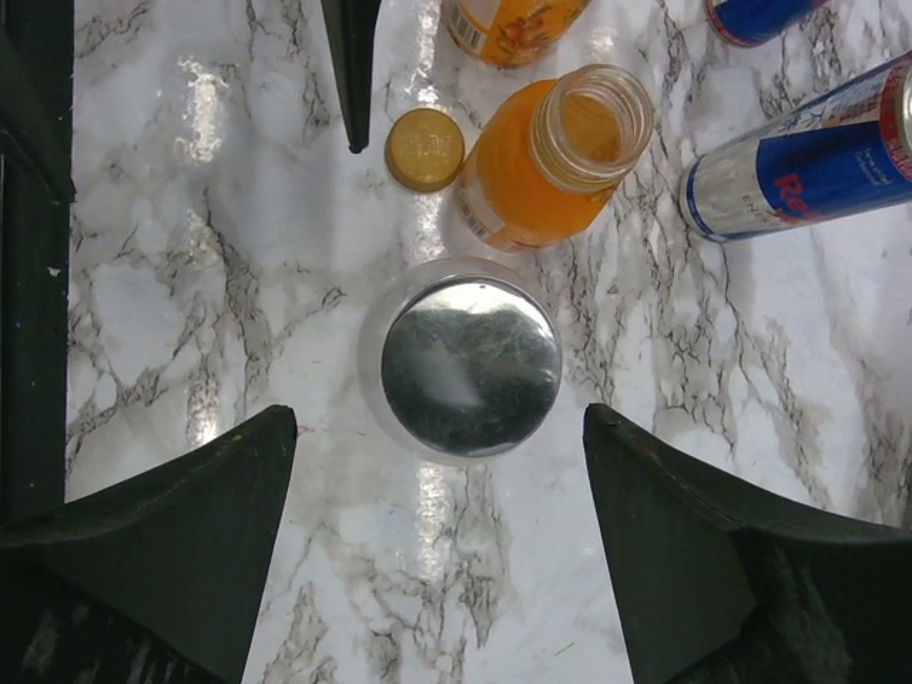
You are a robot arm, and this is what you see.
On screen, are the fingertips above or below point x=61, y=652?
above
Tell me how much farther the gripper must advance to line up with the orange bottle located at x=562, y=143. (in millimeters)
91
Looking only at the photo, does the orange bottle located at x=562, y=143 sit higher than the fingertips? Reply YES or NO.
YES
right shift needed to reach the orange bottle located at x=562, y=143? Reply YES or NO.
YES
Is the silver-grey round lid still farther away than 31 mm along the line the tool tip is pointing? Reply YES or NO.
NO
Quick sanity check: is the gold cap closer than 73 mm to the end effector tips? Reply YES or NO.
NO
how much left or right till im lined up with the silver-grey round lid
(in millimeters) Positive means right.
9
